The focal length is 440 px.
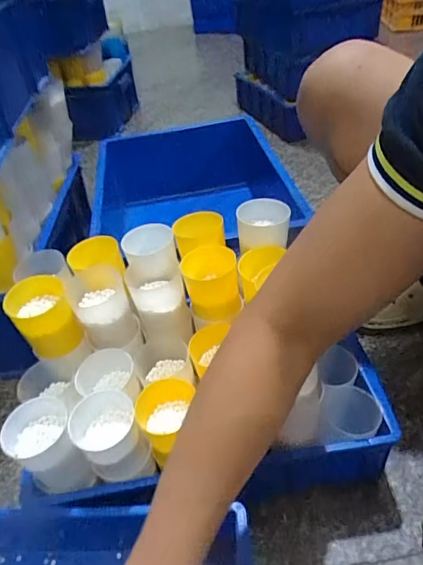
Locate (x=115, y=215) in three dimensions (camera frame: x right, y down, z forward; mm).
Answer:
(-223, -155, 1019)

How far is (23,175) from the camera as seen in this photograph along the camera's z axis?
0.68 m

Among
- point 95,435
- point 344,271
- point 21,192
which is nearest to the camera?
point 344,271

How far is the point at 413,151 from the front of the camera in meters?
0.21

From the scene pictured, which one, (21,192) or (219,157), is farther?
(219,157)

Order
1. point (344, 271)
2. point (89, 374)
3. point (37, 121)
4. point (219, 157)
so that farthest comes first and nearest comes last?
1. point (219, 157)
2. point (37, 121)
3. point (89, 374)
4. point (344, 271)

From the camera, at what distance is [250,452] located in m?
0.31

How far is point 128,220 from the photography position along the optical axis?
40.81 inches

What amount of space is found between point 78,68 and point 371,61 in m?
1.00

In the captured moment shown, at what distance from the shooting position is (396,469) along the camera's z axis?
1.743ft

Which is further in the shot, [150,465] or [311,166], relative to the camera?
[311,166]

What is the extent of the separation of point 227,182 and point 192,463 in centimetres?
86.1

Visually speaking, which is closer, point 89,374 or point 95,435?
point 95,435

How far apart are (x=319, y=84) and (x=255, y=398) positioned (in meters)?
0.33

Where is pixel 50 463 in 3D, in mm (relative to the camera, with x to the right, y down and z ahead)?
(-154, 173, 418)

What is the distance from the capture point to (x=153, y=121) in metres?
1.44

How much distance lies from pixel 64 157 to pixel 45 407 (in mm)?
561

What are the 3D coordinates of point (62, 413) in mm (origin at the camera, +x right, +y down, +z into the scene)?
(-156, 138, 461)

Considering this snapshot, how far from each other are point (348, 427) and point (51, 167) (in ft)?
2.19

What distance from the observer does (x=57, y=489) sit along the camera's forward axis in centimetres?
45.7

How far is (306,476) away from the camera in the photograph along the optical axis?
0.53m

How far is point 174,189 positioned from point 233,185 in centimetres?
14.5

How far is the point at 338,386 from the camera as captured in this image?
0.51m
